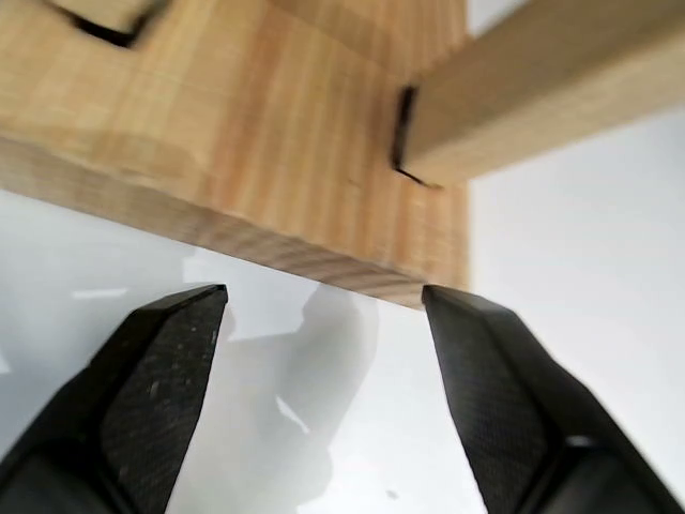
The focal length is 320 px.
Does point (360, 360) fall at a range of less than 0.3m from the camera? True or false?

true

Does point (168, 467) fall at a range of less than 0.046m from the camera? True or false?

false

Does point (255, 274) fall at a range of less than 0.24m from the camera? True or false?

true

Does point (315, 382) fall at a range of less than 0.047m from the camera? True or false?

false

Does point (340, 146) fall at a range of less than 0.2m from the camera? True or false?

true

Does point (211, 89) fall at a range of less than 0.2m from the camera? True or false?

true

